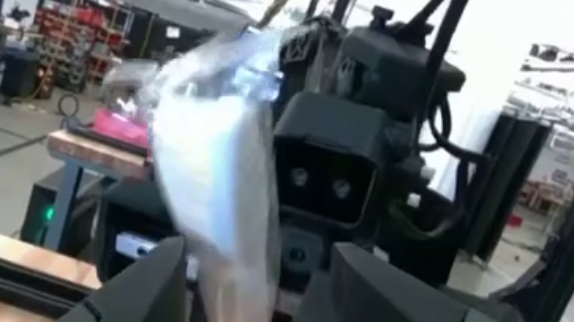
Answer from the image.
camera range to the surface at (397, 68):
10.3 in.
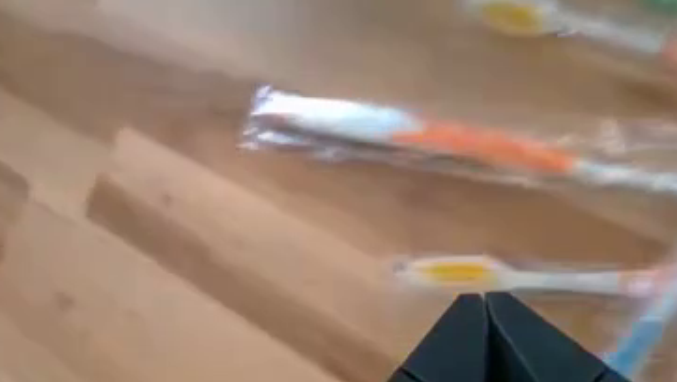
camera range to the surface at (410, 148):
8.2 in.
